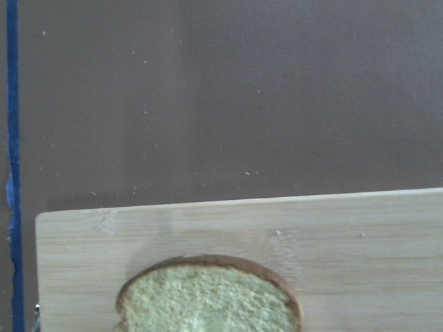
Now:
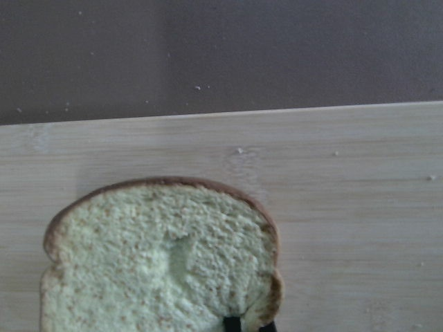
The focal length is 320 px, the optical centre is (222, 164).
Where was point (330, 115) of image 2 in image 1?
[355, 202]
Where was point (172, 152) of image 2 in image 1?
[220, 234]
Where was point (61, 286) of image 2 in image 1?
out of view
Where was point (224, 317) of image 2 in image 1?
out of view
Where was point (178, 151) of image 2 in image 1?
[224, 232]
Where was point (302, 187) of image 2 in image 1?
[334, 264]
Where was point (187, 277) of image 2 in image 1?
out of view
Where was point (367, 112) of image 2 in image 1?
[388, 199]
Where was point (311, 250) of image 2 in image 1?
[345, 319]
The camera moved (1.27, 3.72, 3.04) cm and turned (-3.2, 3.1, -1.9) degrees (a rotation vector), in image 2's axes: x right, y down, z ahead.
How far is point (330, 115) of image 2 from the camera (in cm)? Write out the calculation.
In image 1: (355, 202)
Lens distortion: small
Corrected for the turn = (355, 202) rotated by (3.2, -3.1, 1.9) degrees = (333, 187)
Shift in y = 187 - 115 = 72 px
Pixels from centre = 187 - 164 = 23 px
Depth = (focal length * move down - pixels from centre * move ahead) / shift = (320 * 3.72 - 23 * 3.04) / 72 = (1190.4 - 69.92) / 72 = 1120.48 / 72 = 15.6 cm
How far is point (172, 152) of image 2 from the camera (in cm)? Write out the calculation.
In image 1: (220, 234)
Lens distortion: small
Corrected for the turn = (220, 234) rotated by (3.2, -3.1, 1.9) degrees = (201, 215)
Shift in y = 215 - 152 = 63 px
Pixels from centre = 215 - 164 = 51 px
Depth = (focal length * move down - pixels from centre * move ahead) / shift = (320 * 3.72 - 51 * 3.04) / 63 = (1190.4 - 155.04) / 63 = 1035.36 / 63 = 16.4 cm
